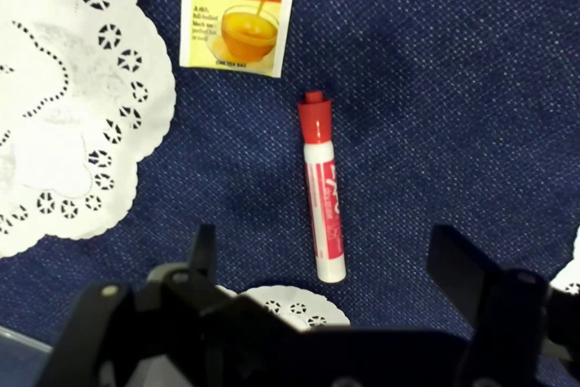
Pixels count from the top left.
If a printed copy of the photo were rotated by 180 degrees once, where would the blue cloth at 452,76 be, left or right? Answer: left
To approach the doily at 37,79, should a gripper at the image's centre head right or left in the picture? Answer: left
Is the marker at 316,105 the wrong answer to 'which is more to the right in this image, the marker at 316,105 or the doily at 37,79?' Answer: no
